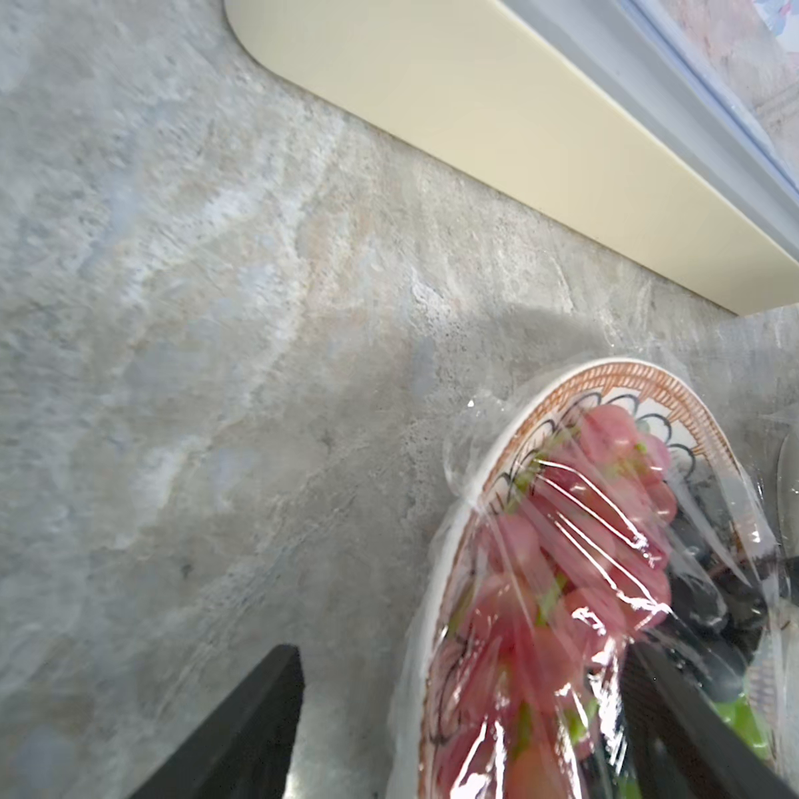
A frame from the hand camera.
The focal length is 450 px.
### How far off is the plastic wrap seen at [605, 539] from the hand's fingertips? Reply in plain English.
The distance separating the plastic wrap seen at [605, 539] from the fingertips is 5.8 cm.

